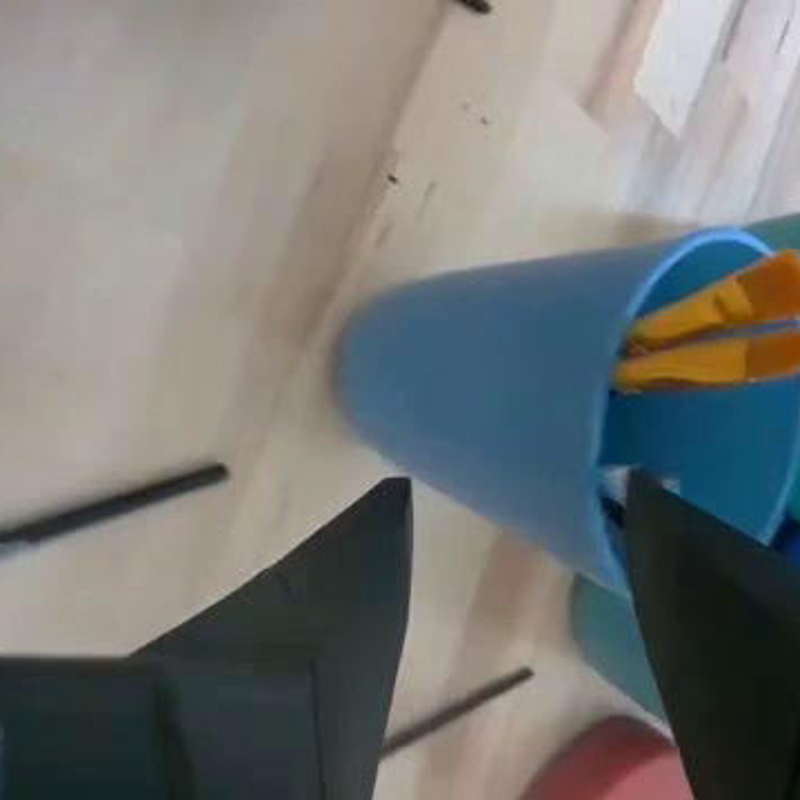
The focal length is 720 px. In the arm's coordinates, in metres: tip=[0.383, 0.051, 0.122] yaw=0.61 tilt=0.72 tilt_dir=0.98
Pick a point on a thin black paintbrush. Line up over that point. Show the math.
Thin black paintbrush: pixel (18, 536)
Spot straight below the gripper: (208, 426)
Gap right in the picture ≈ -0.050 m
Gap up in the picture ≈ -0.024 m
Picture right, in the arm's axes = (cos(yaw), sin(yaw)) = (cos(0.61), sin(0.61)) = (0.820, 0.573)
Picture up, in the arm's axes = (-sin(yaw), cos(yaw)) = (-0.573, 0.820)
Move = gap right · picture right + gap up · picture up = -0.050 · (0.820, 0.573) + (-0.024) · (-0.573, 0.820) = (-0.027, -0.048) m
Target = tip + move = (0.383, 0.051) + (-0.027, -0.048) = (0.356, 0.003) m
Length of the move = √((-0.027)² + (-0.048)²) = 0.055 m
Lined up already (within 0.02 m)? 0.055 ≥ 0.02, so no
